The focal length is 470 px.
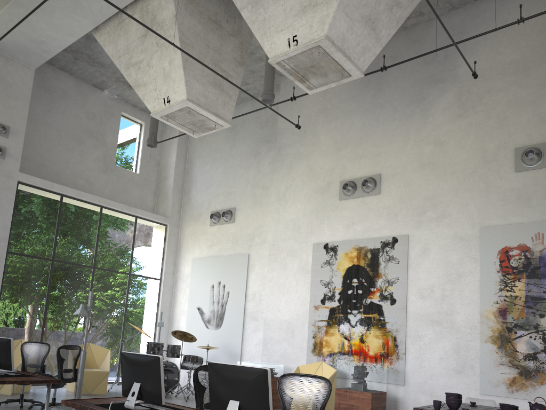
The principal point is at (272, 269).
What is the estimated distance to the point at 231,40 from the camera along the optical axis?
972 cm

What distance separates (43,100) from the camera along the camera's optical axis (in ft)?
41.5

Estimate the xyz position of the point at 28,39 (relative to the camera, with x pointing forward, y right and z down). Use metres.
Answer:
(10.52, -5.49, -5.18)

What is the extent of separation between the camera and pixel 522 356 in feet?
26.0

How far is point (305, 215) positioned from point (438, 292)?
12.5 feet

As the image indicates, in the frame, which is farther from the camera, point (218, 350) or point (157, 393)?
point (218, 350)

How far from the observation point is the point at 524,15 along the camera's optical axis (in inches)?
348

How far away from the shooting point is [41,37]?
10.4 meters

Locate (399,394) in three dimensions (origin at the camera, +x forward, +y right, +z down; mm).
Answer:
(9187, 2474, 2430)

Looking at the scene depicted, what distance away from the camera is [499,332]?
821 cm

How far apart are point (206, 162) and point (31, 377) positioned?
30.9 ft

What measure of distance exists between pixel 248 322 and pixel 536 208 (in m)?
7.30

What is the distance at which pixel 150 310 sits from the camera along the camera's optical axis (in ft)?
113

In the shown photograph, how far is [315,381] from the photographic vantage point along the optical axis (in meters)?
4.80

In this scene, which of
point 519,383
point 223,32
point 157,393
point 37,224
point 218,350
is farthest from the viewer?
point 37,224

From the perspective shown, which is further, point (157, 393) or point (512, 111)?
point (512, 111)

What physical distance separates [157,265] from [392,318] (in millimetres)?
28083

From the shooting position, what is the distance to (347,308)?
33.5 feet

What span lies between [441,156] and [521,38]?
8.21 ft

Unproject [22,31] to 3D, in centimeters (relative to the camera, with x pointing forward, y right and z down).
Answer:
(1025, -548, -522)

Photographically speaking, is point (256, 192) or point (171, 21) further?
point (256, 192)

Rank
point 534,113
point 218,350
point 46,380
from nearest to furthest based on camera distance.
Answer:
point 46,380 < point 534,113 < point 218,350

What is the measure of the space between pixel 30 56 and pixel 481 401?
12.2m
